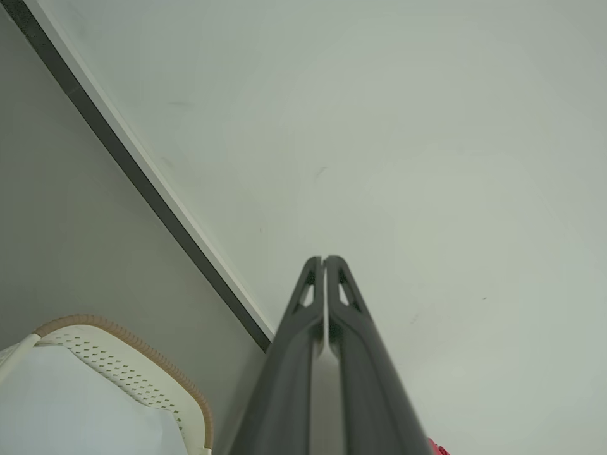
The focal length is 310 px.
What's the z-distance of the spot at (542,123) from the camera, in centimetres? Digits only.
47.7
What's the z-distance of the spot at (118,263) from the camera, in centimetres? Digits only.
57.9
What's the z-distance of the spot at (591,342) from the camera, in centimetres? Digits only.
66.8
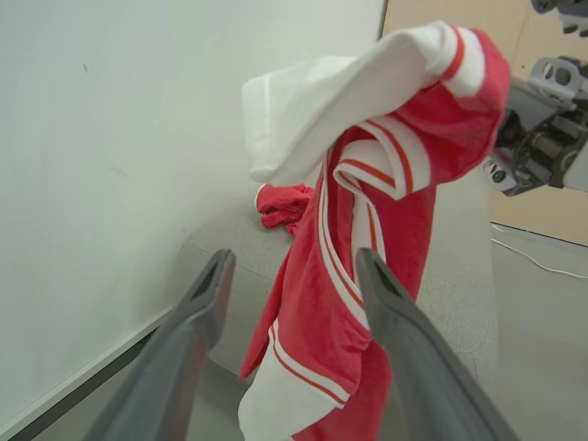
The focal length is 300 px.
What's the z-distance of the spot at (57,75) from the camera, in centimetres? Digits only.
41.6
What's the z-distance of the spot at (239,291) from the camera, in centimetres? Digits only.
49.6
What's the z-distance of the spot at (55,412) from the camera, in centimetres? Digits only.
51.4
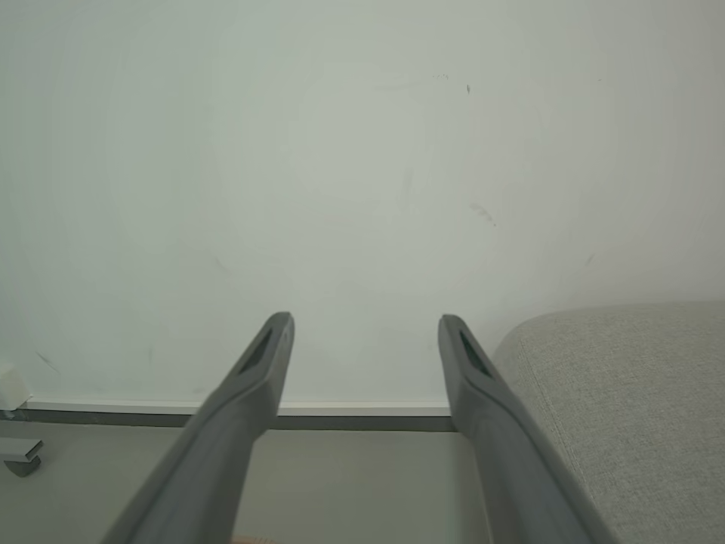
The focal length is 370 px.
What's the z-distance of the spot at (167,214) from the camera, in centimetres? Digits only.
61.1
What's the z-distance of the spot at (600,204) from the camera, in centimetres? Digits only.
51.2
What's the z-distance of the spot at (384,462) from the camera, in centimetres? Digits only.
66.0
